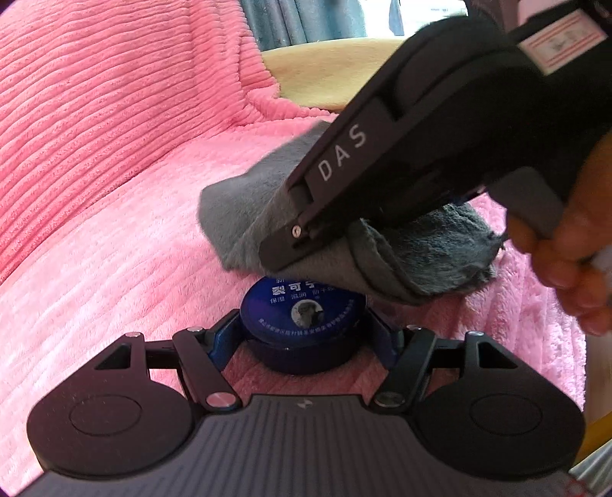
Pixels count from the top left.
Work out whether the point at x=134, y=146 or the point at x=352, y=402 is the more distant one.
the point at x=134, y=146
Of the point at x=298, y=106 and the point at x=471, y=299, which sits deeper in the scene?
the point at x=298, y=106
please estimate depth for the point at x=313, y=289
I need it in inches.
5 inches
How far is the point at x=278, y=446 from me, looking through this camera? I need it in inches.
2 inches
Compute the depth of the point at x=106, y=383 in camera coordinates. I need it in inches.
2 inches
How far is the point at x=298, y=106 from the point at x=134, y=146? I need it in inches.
11 inches
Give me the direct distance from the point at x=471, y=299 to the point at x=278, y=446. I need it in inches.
5 inches
